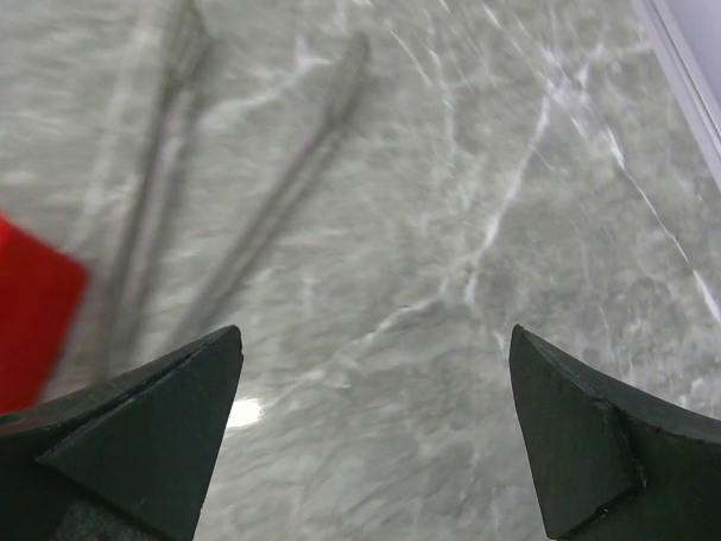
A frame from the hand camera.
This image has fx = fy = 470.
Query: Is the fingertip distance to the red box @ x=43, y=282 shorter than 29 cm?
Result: Yes
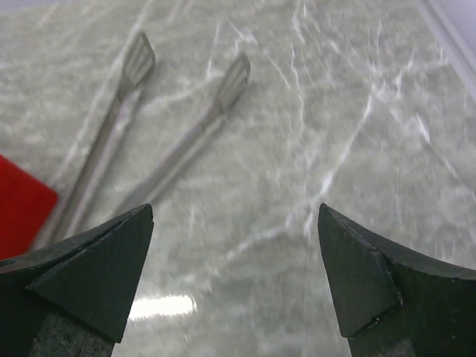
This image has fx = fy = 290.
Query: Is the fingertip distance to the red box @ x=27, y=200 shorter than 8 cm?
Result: No
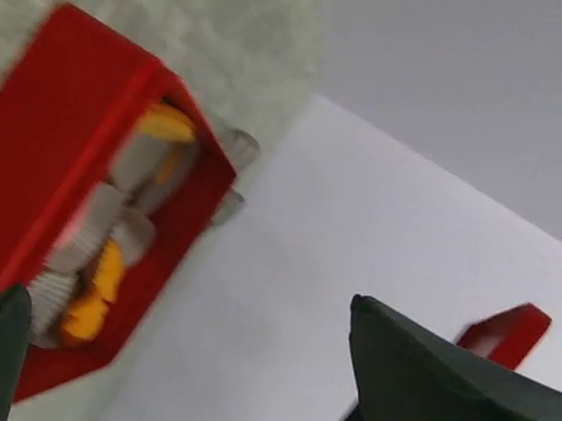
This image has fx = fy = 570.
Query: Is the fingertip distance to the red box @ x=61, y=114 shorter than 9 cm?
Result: No
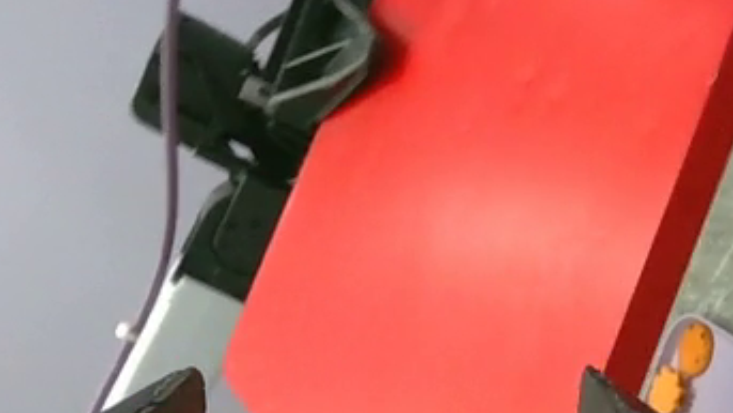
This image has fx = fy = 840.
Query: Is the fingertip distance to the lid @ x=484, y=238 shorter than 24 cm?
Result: Yes
